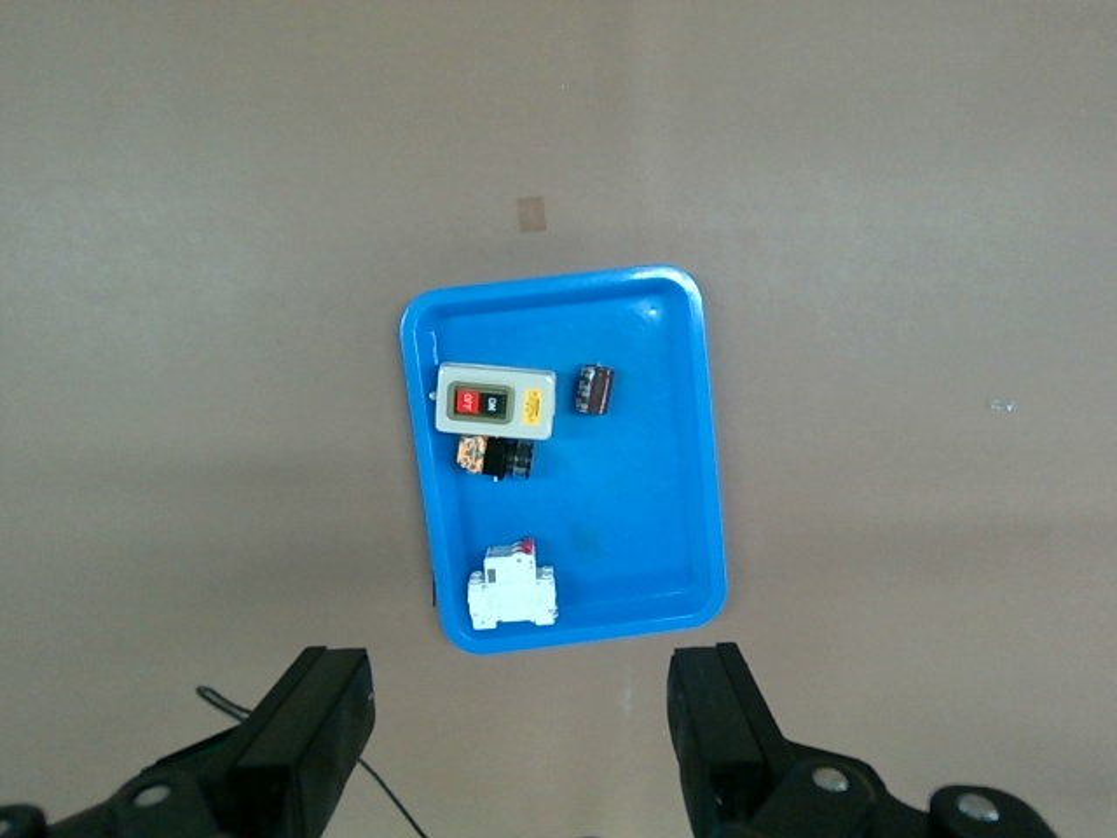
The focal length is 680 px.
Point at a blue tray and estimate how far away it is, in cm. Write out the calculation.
Position in the image: (618, 505)
Edge pixels: (546, 279), (587, 639)
Size in pixels = sqrt((587 - 546)**2 + (639 - 279)**2) = 362 px
Actual size ~ 32.6 cm
Distance = focal length * actual size / size in pixels = 680 * 32.6 / 362 = 61.2 cm
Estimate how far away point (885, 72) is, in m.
0.591
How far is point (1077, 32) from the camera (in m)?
0.592
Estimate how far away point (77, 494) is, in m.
0.617
